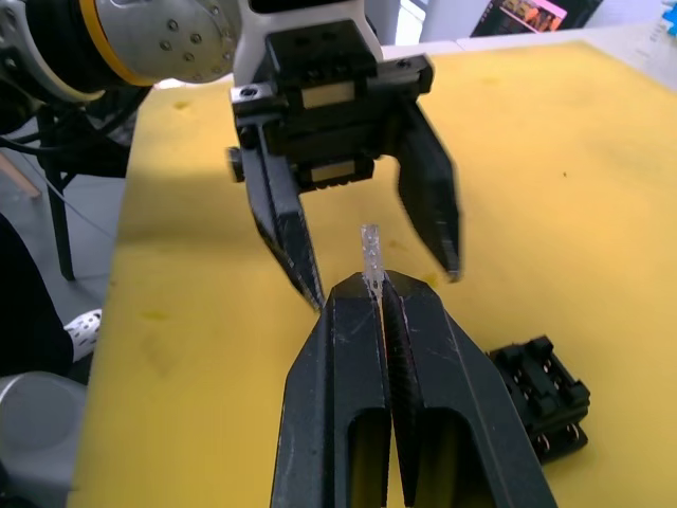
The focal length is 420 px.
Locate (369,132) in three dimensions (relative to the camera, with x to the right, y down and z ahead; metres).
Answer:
(0.011, -0.048, 0.174)

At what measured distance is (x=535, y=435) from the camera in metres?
0.172

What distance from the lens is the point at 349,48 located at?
0.154 metres

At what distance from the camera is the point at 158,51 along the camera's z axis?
215 mm

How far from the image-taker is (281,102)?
0.152 metres

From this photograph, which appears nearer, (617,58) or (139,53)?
(139,53)

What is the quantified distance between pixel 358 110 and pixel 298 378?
12.2cm

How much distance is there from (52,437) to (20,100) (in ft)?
0.865

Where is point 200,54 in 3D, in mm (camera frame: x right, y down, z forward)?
(-74, -102, 218)

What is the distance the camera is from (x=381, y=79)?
6.18 inches

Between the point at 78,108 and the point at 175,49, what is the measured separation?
0.306 feet

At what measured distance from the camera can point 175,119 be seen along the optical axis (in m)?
0.376

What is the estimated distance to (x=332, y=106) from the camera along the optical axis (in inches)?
6.17

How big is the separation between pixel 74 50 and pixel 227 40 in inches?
3.15

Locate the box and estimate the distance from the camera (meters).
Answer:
[540, 396], 0.171 meters

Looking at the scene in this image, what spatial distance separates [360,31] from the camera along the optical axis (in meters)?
0.163

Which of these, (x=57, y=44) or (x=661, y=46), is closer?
(x=57, y=44)

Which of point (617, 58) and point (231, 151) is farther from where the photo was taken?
point (617, 58)

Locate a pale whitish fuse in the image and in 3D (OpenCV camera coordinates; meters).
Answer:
(370,254), at (0.007, 0.001, 0.099)
